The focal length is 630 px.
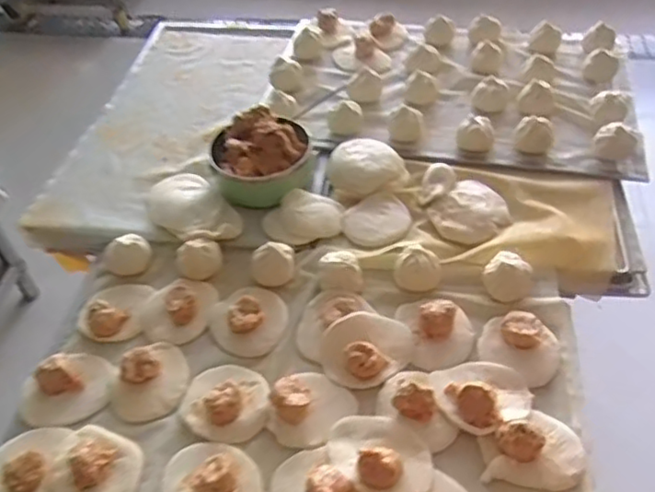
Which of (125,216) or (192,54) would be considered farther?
(192,54)

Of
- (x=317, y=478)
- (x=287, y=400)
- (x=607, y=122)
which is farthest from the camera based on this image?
(x=607, y=122)

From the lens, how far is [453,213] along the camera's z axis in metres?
0.822

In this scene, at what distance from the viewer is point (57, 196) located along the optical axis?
2.997 feet

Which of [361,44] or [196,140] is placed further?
[361,44]

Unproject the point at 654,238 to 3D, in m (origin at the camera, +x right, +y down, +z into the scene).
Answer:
(1.024, -0.024, 1.977)

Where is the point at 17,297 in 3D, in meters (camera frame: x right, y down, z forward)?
(-0.861, 0.142, 1.757)

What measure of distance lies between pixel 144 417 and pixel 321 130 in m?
0.543

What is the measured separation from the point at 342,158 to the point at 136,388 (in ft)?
1.346

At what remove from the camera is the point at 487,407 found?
0.630 m

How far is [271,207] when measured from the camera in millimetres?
886

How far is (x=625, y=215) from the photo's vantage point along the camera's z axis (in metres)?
0.843

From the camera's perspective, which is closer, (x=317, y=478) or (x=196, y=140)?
(x=317, y=478)

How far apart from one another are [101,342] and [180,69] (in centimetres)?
58.2

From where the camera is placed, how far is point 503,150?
953 millimetres

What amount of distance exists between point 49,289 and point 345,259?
135.8cm

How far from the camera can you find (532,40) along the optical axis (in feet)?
3.711

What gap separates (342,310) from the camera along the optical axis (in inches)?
28.67

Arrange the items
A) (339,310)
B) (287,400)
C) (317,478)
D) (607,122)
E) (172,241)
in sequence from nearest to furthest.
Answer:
(317,478) → (287,400) → (339,310) → (172,241) → (607,122)

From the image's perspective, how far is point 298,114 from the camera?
1009 mm

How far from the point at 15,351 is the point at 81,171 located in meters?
0.978

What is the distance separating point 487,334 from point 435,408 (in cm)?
11.3

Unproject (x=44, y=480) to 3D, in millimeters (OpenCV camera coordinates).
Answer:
(-281, 232, 627)
